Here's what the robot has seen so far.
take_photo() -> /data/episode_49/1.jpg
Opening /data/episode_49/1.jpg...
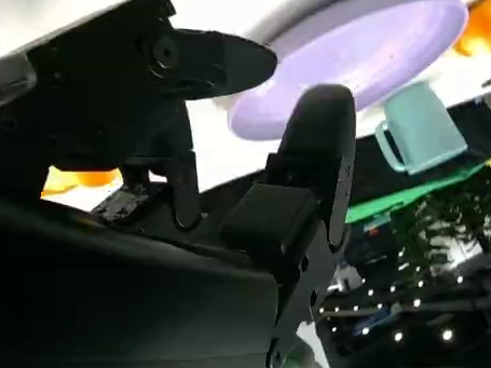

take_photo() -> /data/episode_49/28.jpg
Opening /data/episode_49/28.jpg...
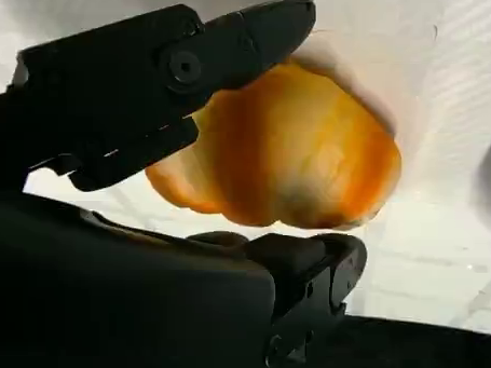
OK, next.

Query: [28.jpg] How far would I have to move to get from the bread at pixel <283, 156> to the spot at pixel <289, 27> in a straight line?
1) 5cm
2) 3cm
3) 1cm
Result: 1)
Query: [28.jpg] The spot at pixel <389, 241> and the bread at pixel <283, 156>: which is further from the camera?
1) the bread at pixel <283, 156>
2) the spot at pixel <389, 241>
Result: 2)
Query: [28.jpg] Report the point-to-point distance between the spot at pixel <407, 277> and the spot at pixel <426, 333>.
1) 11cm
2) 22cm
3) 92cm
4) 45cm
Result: 4)
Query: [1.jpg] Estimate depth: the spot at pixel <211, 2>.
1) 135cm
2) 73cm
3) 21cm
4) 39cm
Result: 3)
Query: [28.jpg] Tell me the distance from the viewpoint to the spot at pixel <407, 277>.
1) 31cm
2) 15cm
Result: 1)
